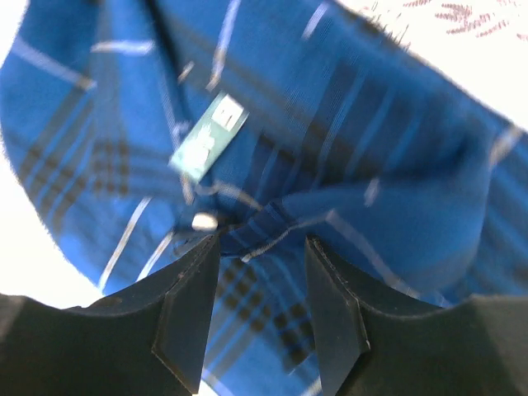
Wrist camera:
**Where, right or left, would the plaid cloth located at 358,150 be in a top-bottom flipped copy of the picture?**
Right.

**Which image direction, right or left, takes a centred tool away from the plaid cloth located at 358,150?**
Left.

